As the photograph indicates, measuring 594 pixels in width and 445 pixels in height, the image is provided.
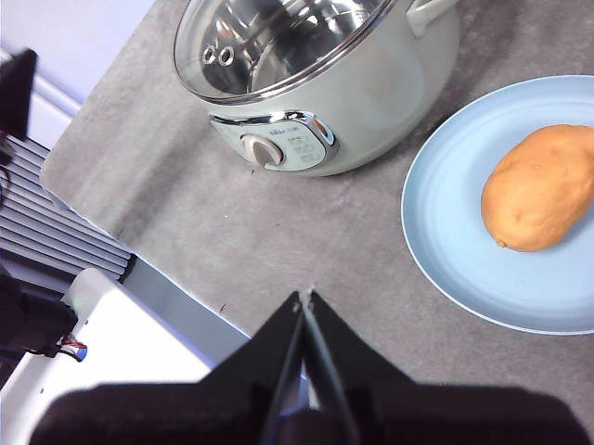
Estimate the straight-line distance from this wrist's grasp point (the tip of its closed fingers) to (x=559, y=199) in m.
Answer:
0.21

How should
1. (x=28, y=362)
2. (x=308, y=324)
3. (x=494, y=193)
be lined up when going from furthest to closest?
(x=28, y=362), (x=494, y=193), (x=308, y=324)

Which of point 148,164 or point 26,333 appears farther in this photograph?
point 148,164

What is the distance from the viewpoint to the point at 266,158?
1.189 ft

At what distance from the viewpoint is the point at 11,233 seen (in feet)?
4.35

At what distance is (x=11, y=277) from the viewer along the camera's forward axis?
44.4 centimetres

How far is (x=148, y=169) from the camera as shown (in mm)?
584

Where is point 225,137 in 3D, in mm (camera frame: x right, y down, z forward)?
(-71, -76, 381)

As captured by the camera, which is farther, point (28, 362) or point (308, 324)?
point (28, 362)

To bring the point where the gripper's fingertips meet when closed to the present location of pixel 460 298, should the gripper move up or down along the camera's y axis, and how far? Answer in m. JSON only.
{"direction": "down", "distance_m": 0.029}

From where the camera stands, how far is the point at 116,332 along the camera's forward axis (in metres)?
0.47

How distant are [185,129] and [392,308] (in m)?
0.39

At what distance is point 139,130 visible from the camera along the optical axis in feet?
2.09

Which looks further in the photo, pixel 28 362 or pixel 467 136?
pixel 28 362

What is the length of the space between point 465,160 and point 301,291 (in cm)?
18.3

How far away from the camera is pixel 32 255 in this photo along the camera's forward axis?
1.39m

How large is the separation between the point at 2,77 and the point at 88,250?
1333 mm

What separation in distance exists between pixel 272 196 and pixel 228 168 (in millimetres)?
85

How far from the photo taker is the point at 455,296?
0.30 metres

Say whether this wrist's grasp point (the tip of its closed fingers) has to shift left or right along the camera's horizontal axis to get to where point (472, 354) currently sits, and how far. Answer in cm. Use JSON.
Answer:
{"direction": "right", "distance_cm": 11.8}

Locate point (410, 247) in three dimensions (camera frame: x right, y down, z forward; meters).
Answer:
(0.082, 0.020, 0.324)

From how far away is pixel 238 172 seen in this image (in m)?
0.49

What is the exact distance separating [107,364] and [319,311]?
16.69 inches

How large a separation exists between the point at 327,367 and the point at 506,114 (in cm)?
32.6

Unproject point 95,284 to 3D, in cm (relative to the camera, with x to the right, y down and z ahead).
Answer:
(-25.9, 7.8, 52.1)

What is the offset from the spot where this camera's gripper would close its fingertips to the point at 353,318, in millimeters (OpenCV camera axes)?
(41, 56, 216)

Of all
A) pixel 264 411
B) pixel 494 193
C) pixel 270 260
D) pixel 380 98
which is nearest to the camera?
pixel 264 411
